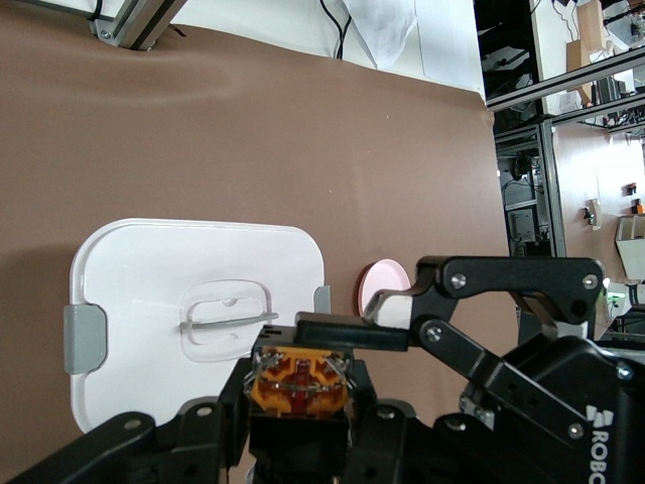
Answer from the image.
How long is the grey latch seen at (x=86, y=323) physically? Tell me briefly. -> Tip to tip, the grey latch seen at (x=86, y=323) measures about 63 millimetres.
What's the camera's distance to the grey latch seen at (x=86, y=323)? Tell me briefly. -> The camera sees the grey latch seen at (x=86, y=323) at a depth of 371 millimetres.
